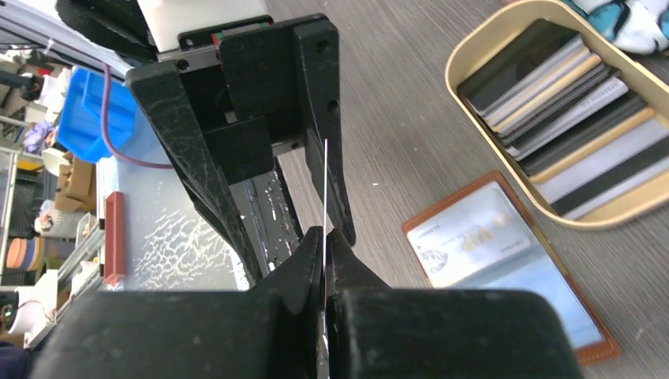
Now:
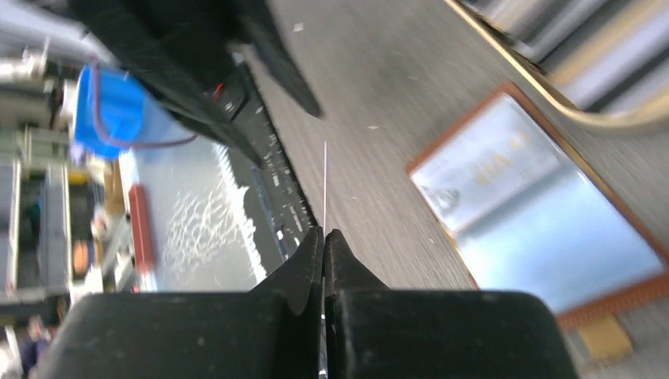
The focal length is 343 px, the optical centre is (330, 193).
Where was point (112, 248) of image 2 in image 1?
[75, 252]
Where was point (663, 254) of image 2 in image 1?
[601, 327]
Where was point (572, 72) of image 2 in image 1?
[546, 176]
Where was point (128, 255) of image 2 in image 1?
[96, 262]
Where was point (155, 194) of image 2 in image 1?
[136, 205]
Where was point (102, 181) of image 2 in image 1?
[57, 171]
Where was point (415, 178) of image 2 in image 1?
[410, 235]
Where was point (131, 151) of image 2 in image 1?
[114, 157]
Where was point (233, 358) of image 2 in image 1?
on the gripper
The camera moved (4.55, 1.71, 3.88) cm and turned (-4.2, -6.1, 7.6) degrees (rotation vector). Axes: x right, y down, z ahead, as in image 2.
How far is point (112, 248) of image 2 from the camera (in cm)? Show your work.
In image 1: (75, 252)
Lens distortion: small
With the camera's turn undone = (75, 252) rotated by (4.2, 6.1, -7.6) degrees = (138, 252)
Parallax in x = 138 - 112 = 26 px
Pixels from centre = 138 - 330 = -192 px
Depth = (focal length · move right - pixels from centre · move ahead) / parallax = (343 · 4.55 - (-192) · 3.88) / 26 = (1560.65 - (-744.96)) / 26 = 2305.61 / 26 = 88.7 cm
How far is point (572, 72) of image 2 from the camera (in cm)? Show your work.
In image 1: (546, 176)
Lens distortion: small
With the camera's turn undone = (546, 176) rotated by (4.2, 6.1, -7.6) degrees = (597, 115)
Parallax in y = 115 - 72 = 43 px
Pixels from centre = 115 - 193 = -78 px
Depth = (focal length · move down - pixels from centre · move ahead) / parallax = (343 · 1.71 - (-78) · 3.88) / 43 = (586.53 - (-302.64)) / 43 = 889.17 / 43 = 20.7 cm
